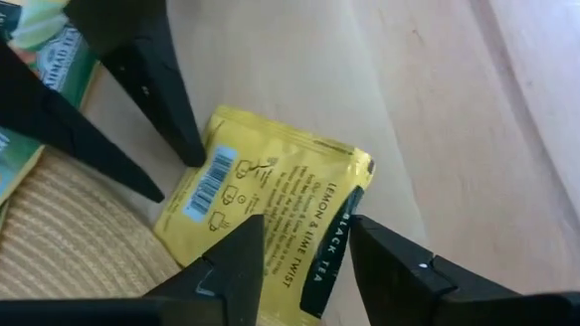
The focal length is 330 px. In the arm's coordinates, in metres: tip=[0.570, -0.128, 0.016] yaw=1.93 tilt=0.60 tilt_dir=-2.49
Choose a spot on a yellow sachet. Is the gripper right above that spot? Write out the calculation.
Yellow sachet: pixel (281, 173)
Going straight down, the gripper lands at: (314, 234)
Error right in the image ≈ -0.013 m
Error up in the image ≈ 0.022 m
Image right, in the arm's axes = (cos(yaw), sin(yaw)) = (cos(1.93), sin(1.93)) = (-0.352, 0.936)
Image up, in the arm's axes = (-sin(yaw), cos(yaw)) = (-0.936, -0.352)
Move = error right * image right + error up * image up = -0.013 * (-0.352, 0.936) + 0.022 * (-0.936, -0.352) = (-0.016, -0.020) m
Target = tip + move = (0.570, -0.128) + (-0.016, -0.020) = (0.554, -0.148) m
Distance to move = sqrt((-0.016)^2 + (-0.020)^2) = 0.026 m
Lined up (within 0.02 m)? 0.026 >= 0.02, so no
